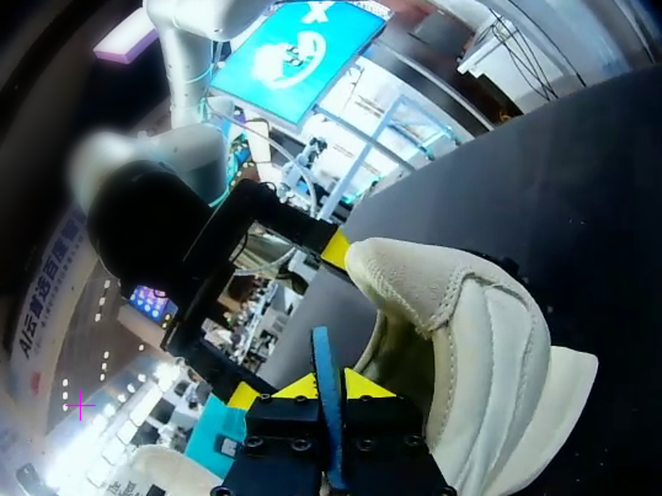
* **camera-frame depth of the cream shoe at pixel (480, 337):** 0.068 metres
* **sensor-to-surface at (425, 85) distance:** 1.506 metres
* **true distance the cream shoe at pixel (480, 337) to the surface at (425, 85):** 1.969 metres
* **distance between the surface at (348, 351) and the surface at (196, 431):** 0.320 metres
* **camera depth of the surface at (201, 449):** 0.294 metres
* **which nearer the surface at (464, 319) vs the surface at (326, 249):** the surface at (464, 319)
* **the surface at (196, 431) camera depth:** 0.330 metres
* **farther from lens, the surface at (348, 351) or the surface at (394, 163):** the surface at (394, 163)
